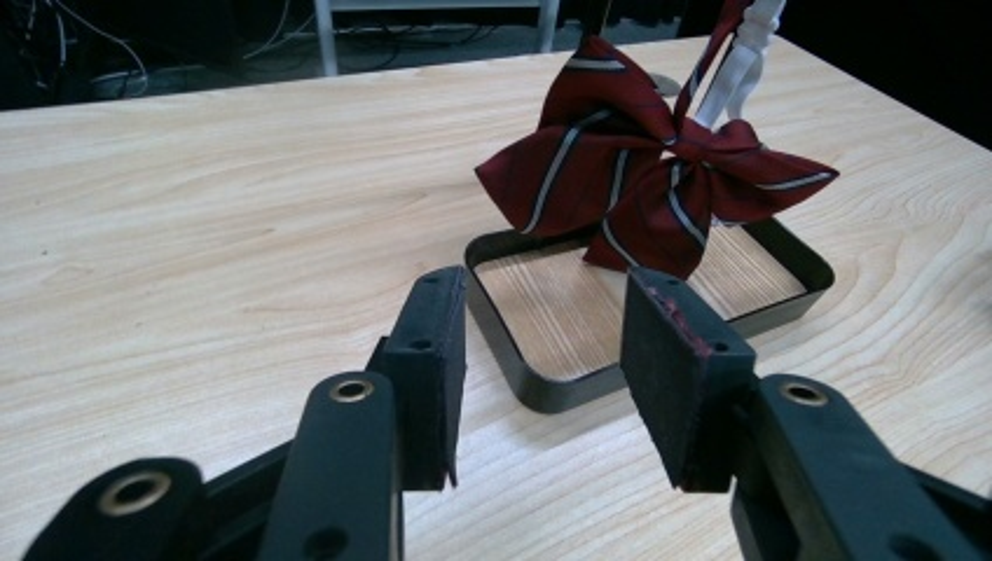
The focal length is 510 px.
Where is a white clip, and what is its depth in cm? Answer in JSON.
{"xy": [738, 59], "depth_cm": 21.3}
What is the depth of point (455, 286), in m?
0.10
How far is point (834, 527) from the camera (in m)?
0.05
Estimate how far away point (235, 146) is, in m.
0.35
